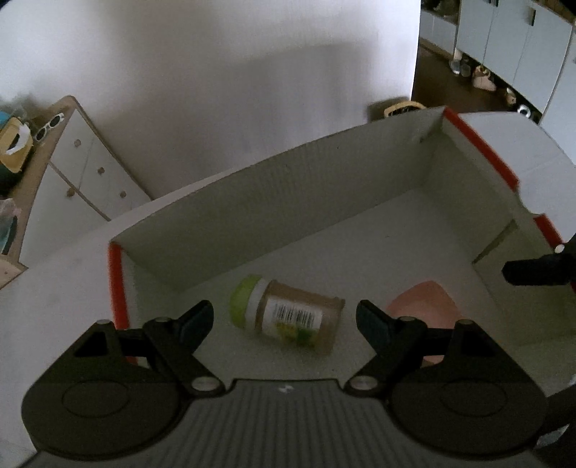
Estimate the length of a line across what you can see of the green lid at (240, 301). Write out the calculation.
Physical size ≈ 3.9 cm
Edges: (233, 323), (250, 275)
Size in the image = √((250 - 233)² + (323 - 275)²) = 51 px
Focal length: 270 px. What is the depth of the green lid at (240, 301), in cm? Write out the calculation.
Distance = focal length × physical size / size in the image = 270 × 3.9 / 51 = 20.6 cm
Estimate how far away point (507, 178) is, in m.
0.136
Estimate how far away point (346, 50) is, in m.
0.771
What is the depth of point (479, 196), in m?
0.171
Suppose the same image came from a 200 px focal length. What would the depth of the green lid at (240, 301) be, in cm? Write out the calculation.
Distance = focal length × physical size / size in the image = 200 × 3.9 / 51 = 15.3 cm
